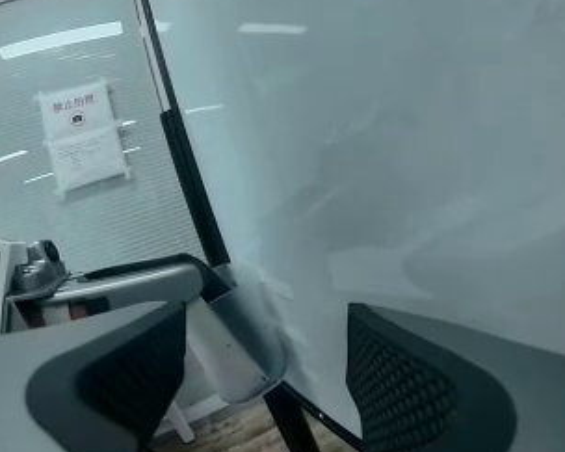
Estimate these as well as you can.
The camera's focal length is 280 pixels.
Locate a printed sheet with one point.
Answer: (82,140)
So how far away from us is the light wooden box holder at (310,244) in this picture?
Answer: Light wooden box holder not visible
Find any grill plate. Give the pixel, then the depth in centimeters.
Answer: Not visible
